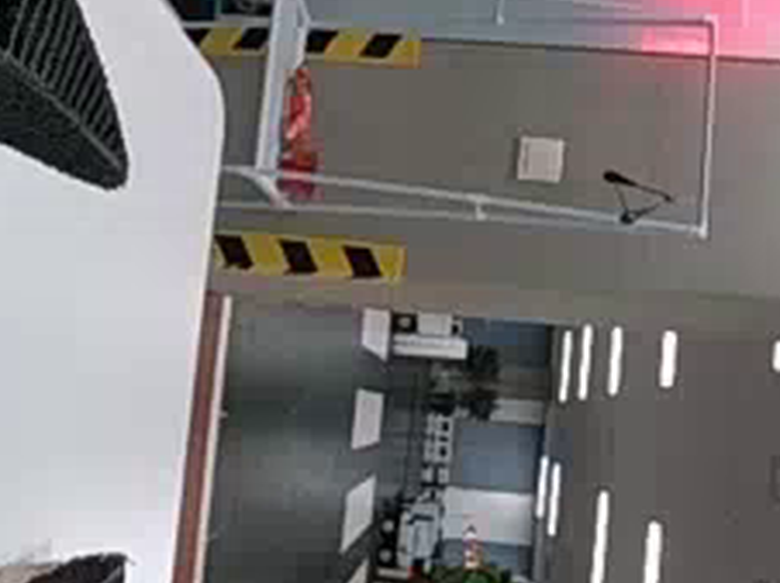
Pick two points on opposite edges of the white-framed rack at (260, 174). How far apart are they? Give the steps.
Real span: about 123.4 cm
Opposite edges: (264, 83), (712, 110)
Span in pixels = sqrt((712 - 264)^2 + (110 - 83)^2) = 449 px
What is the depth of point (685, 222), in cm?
206.1
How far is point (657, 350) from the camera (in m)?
6.907
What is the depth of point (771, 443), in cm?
410.9
